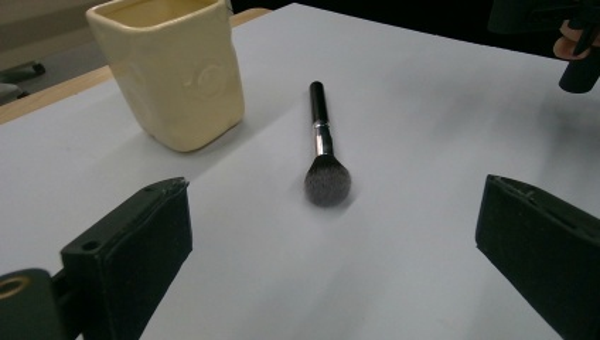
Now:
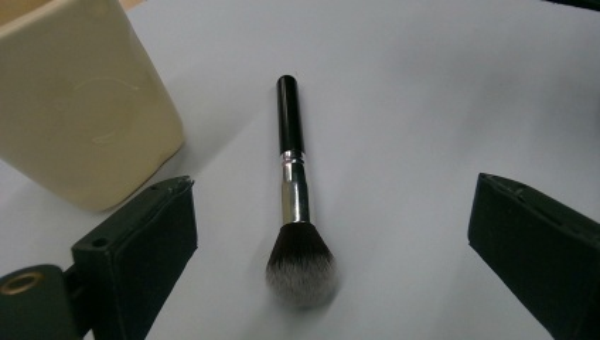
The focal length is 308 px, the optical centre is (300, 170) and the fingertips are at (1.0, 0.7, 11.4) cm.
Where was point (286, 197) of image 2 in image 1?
[317, 143]
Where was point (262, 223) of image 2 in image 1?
[299, 162]
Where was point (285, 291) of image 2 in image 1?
[318, 186]
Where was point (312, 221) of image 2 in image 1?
[335, 158]
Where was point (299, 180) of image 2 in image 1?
[325, 134]
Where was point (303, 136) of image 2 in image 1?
[328, 115]
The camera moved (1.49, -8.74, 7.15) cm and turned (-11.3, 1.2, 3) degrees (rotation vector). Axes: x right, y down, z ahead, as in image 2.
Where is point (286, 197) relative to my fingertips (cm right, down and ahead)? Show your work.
Match in image 1: (317, 143)
Lens distortion: small
Without the rotation = (317, 143) rotated by (11.3, -1.2, -3) degrees = (308, 79)
Parallax in y = 79 - 197 = -118 px
Pixels from centre = 79 - 170 = -91 px
Depth = (focal length * move down - pixels from centre * move ahead) / parallax = (308 * (-8.74) - (-91) * 7.15) / (-118) = (-2691.92 - (-650.65)) / (-118) = -2041.27 / (-118) = 17.3 cm
Right of the camera = (x - centre x) * depth / focal length = (286 - 300) * 17.3 / 308 = -0.8 cm
Down from the camera = (y - centre y) * depth / focal length = (197 - 170) * 17.3 / 308 = 1.5 cm
Offset = (right, down, depth) - fingertips = (-0.8, 1.5, 17.3) - (1.0, 0.7, 11.4) = (-1.8, 0.8, 5.9) cm
Between the fingers? no
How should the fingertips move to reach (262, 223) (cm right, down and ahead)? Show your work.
Match in image 1: (299, 162)
Lens distortion: small
Without the rotation = (299, 162) rotated by (11.3, -1.2, -3) degrees = (290, 100)
Parallax in y = 100 - 223 = -123 px
Pixels from centre = 100 - 170 = -70 px
Depth = (focal length * move down - pixels from centre * move ahead) / parallax = (308 * (-8.74) - (-70) * 7.15) / (-123) = (-2691.92 - (-500.5)) / (-123) = -2191.42 / (-123) = 17.8 cm
Right of the camera = (x - centre x) * depth / focal length = (262 - 300) * 17.8 / 308 = -2.2 cm
Down from the camera = (y - centre y) * depth / focal length = (223 - 170) * 17.8 / 308 = 3.1 cm
Offset = (right, down, depth) - fingertips = (-2.2, 3.1, 17.8) - (1.0, 0.7, 11.4) = (-3.2, 2.4, 6.4) cm
Between the fingers? no
